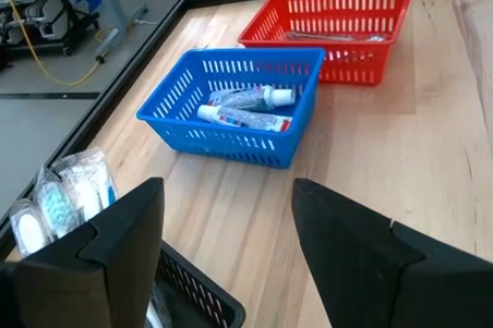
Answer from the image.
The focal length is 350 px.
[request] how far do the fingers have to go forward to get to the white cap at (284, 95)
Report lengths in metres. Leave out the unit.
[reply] 0.244
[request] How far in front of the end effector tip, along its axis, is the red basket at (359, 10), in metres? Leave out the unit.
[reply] 0.321
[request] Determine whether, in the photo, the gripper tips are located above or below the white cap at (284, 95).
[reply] below
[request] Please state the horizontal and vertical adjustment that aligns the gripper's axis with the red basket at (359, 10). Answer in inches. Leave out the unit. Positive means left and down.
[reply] -6.6, -2.1
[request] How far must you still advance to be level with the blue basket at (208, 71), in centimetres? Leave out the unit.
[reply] 30.0
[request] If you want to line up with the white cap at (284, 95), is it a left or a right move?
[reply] right
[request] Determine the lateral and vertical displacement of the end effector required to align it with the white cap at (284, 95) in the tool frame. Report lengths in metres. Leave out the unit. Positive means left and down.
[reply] -0.073, 0.026
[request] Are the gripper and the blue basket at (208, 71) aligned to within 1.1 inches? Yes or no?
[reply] yes
